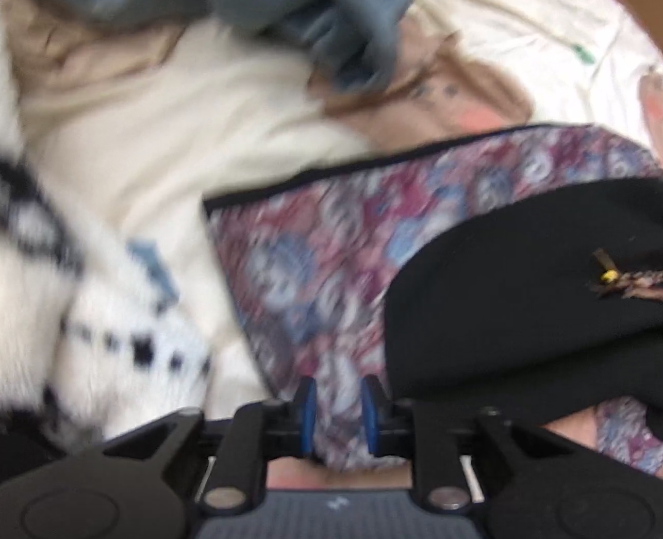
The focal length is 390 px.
Input: Please tell me the depth of point [281, 273] as seen from the camera.
A: 47.1cm
B: 22.1cm
Output: B
Input: From the camera's point of view, how much farther is point [641, 442] than point [42, 292]?
A: 24.3cm
B: 11.3cm
C: 2.4cm
D: 5.2cm
Output: B
Input: Is point [250, 215] nearer the camera than point [640, 183] is?
A: Yes
B: No
Output: A
Input: Quick one: depth of point [508, 0]?
A: 28.9cm
B: 18.7cm
Output: A
Input: Say the depth of point [606, 154].
A: 28.8cm
B: 14.6cm
Output: A
